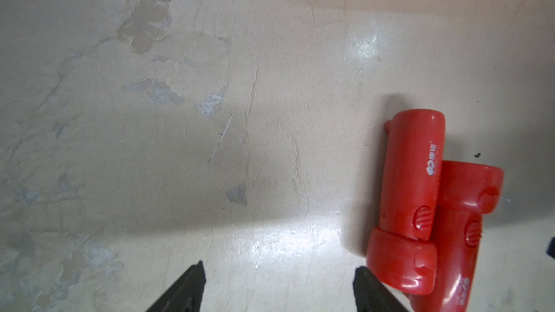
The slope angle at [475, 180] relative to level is 17°.
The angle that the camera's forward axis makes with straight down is 6°.
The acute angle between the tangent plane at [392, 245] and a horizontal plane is 49°.
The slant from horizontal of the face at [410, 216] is 29°.
